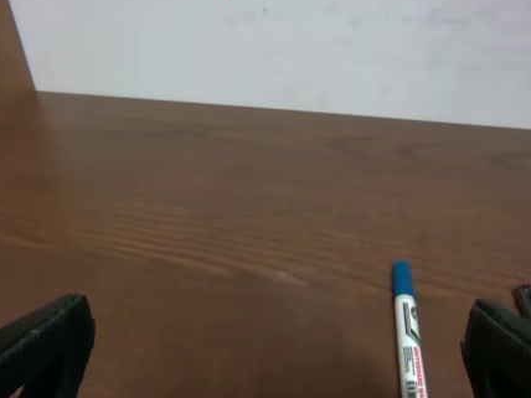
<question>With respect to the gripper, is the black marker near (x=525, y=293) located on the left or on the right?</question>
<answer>right</answer>
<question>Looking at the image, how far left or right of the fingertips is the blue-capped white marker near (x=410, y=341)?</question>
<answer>0.088 meters right</answer>
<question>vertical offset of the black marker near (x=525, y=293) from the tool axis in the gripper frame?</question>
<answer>0.142 meters down</answer>
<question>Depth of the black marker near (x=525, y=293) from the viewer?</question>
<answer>0.305 meters</answer>
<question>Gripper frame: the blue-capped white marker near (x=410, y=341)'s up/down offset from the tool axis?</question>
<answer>0.141 meters down</answer>
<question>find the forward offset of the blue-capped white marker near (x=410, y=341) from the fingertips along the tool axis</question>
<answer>0.117 meters</answer>
